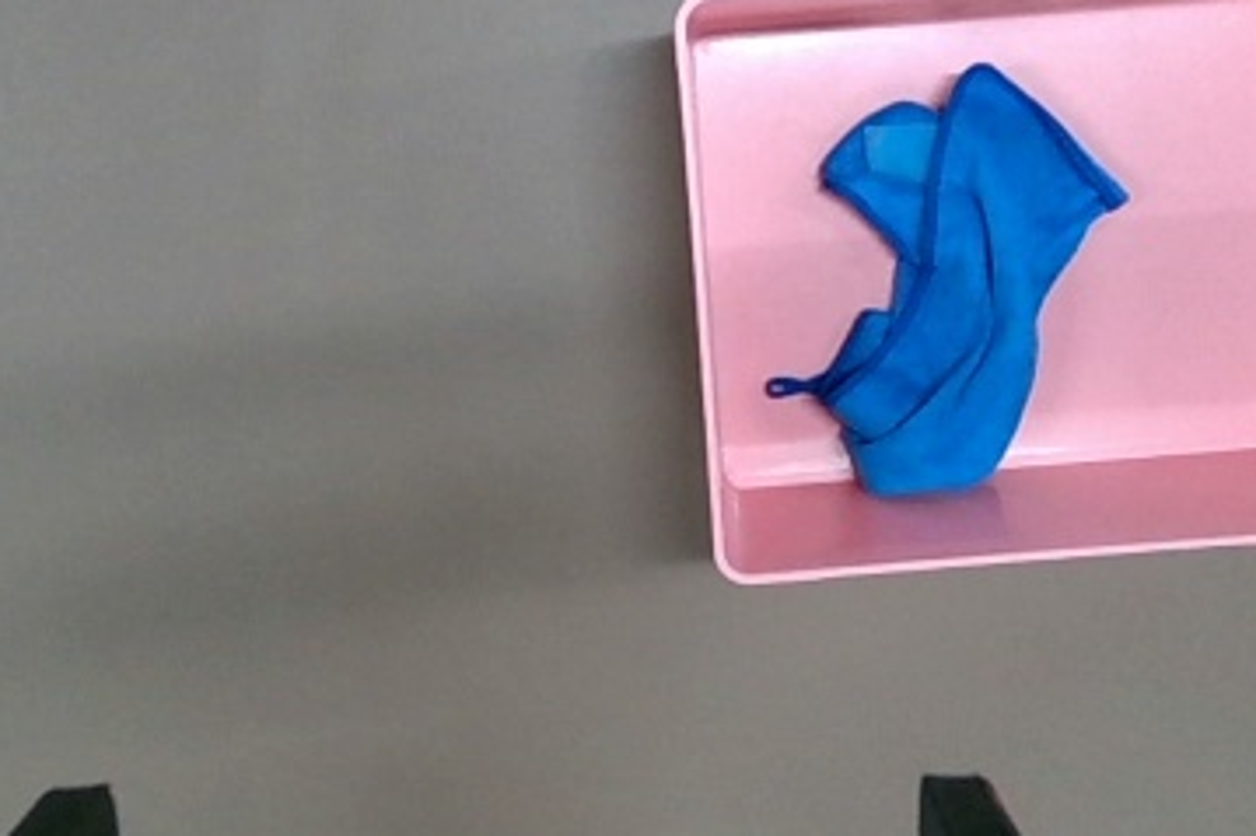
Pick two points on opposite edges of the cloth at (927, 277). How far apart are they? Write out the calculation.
Real size ≈ 18.0 cm
Edges: (847, 448), (1018, 88)
Size in pixels = sqrt((1018 - 847)^2 + (448 - 88)^2) = 399 px
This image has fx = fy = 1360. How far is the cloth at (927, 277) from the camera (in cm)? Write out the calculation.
Depth = focal length * real size / size in pixels = 1360 * 18.0 / 399 = 61.4 cm
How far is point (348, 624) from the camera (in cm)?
67.0
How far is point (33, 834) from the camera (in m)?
0.136
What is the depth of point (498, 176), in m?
0.631
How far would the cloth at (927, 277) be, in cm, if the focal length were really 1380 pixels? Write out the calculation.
Depth = focal length * real size / size in pixels = 1380 * 18.0 / 399 = 62.3 cm
